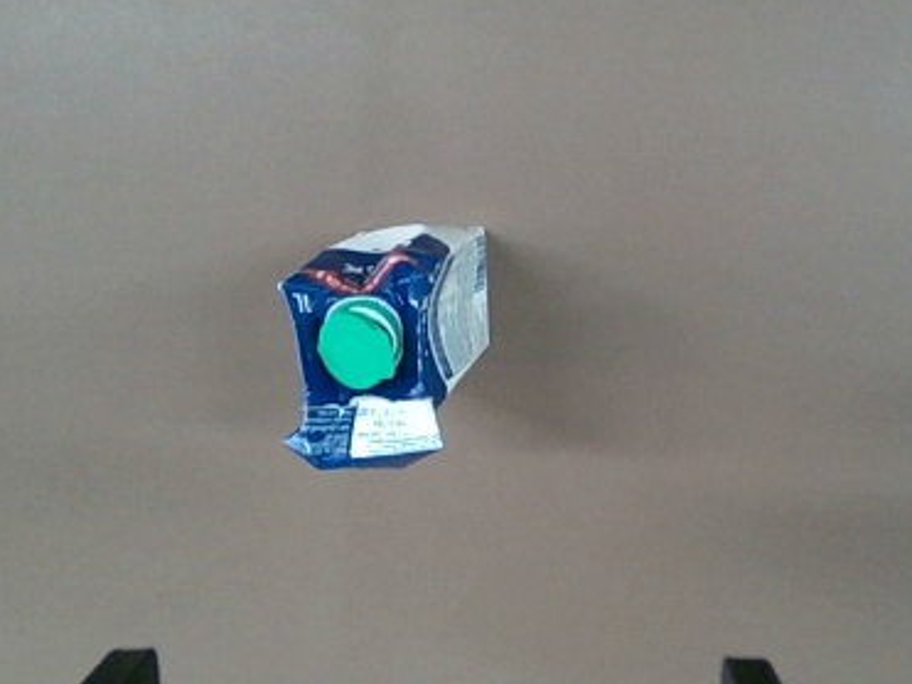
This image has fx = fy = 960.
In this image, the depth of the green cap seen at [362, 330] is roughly fourteen inches.
